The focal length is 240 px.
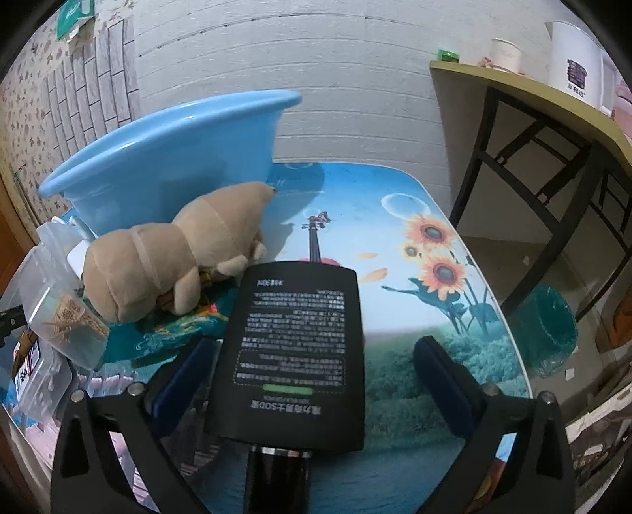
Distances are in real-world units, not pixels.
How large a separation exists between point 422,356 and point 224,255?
0.353 feet

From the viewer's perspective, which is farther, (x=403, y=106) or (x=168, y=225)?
(x=403, y=106)

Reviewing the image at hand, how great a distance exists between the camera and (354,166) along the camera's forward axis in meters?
0.277

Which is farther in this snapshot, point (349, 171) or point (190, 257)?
point (349, 171)

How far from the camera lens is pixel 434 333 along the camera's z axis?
120 millimetres

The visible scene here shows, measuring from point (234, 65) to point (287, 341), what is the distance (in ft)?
2.394

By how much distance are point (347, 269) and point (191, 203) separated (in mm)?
92

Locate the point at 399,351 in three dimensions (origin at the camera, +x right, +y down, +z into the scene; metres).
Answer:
(0.044, 0.044, 0.114)

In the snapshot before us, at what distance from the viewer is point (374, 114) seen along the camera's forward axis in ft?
1.934

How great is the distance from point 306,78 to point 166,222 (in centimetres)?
61.9

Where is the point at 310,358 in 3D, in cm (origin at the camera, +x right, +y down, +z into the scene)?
(-0.1, 3.5, 8.8)

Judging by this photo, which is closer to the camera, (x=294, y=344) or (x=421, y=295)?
(x=294, y=344)

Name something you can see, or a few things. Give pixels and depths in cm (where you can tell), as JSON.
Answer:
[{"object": "green bin", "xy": [553, 328]}, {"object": "wooden side table", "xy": [553, 103]}, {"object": "light blue basin", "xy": [177, 158], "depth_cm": 11.1}, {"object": "beige plush toy", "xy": [173, 257], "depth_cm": 10.2}]

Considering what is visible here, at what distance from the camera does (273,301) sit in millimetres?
107

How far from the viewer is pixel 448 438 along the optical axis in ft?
0.256

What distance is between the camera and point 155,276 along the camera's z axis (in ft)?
0.306

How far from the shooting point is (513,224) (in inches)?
33.07

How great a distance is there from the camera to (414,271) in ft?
0.506
